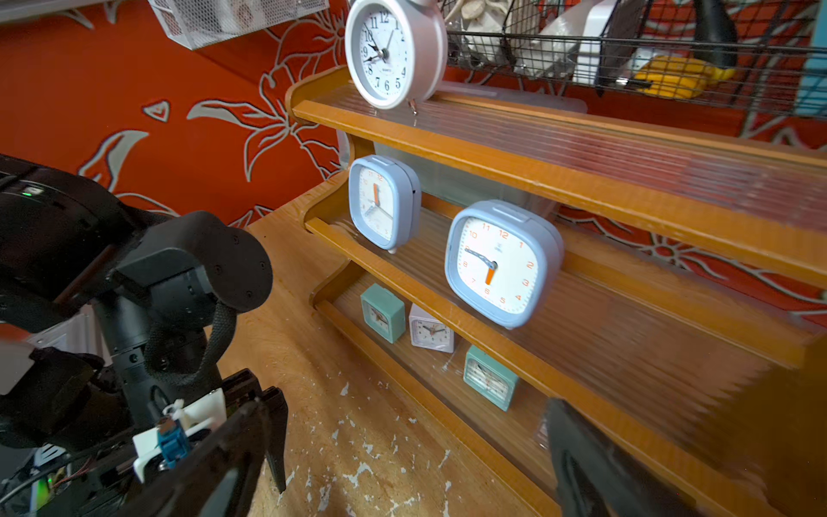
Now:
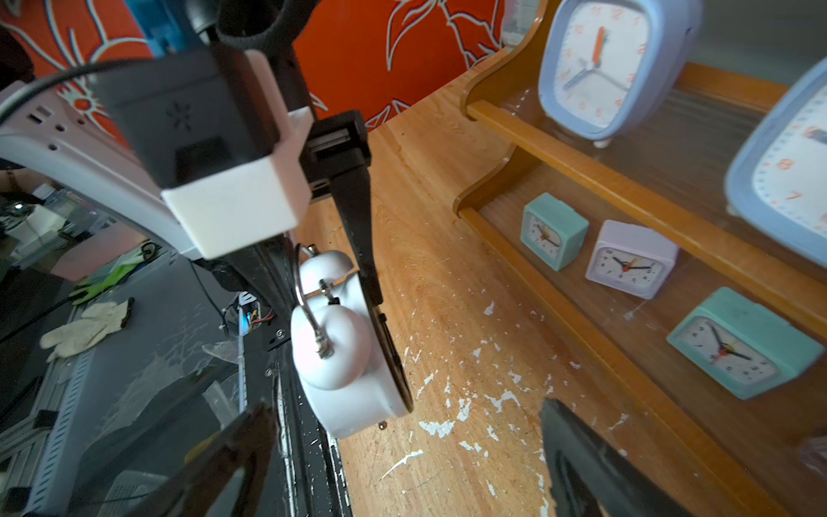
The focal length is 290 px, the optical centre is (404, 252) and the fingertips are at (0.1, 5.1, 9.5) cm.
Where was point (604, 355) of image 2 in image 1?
[428, 405]
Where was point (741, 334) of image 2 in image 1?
[489, 365]
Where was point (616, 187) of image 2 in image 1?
[399, 281]
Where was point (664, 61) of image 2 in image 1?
[405, 208]
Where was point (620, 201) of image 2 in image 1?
[402, 291]
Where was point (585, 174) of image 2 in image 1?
[382, 273]
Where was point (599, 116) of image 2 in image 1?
[387, 234]
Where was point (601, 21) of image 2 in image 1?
[374, 180]
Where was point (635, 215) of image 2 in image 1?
[411, 299]
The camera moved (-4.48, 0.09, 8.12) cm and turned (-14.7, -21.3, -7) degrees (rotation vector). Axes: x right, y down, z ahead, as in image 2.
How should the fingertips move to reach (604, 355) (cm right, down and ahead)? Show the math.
In image 1: (428, 405)
Lens distortion: small
With the camera's turn undone = (428, 405) rotated by (14.7, 21.3, 7) degrees = (522, 336)
Shift in x = 522 - 604 = -82 px
Pixels from centre = 522 - 404 = 118 px
Depth = (focal length × move right - pixels from centre × move ahead) / shift = (290 × (-4.48) - 118 × 8.12) / (-82) = (-1299.2 - 958.16) / (-82) = -2257.36 / (-82) = 27.5 cm
Right of the camera ≈ 19.0 cm
Down from the camera ≈ 9.2 cm
From the fingertips = (right, down, depth) - fingertips = (19.0, 9.2, 27.5) - (0.1, 5.1, 9.5) = (18.9, 4.1, 18.0) cm
Between the fingers? no
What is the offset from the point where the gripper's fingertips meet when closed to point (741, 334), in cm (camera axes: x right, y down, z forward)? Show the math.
In image 1: (489, 365)
Lens distortion: small
With the camera's turn undone = (489, 365) rotated by (14.7, 21.3, 7) degrees = (602, 315)
Shift in x = 602 - 741 = -139 px
Pixels from centre = 602 - 404 = 198 px
Depth = (focal length × move right - pixels from centre × move ahead) / shift = (290 × (-4.48) - 198 × 8.12) / (-139) = (-1299.2 - 1607.76) / (-139) = -2906.96 / (-139) = 20.9 cm
Right of the camera ≈ 24.4 cm
Down from the camera ≈ 5.6 cm
From the fingertips = (right, down, depth) - fingertips = (24.4, 5.6, 20.9) - (0.1, 5.1, 9.5) = (24.3, 0.5, 11.4) cm
Between the fingers? no
